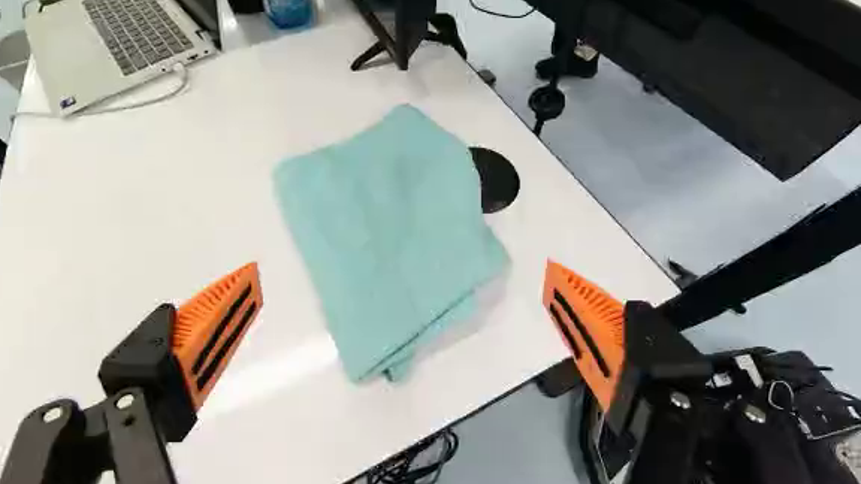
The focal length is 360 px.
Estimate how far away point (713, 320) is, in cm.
102.5
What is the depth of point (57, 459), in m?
0.090
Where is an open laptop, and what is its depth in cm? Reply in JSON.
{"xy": [130, 30], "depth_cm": 55.3}
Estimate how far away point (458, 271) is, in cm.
29.5
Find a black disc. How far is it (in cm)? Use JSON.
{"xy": [498, 181], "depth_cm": 38.7}
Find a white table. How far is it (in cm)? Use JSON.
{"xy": [130, 254], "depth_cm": 34.4}
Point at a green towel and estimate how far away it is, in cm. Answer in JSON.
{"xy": [390, 232], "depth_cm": 33.6}
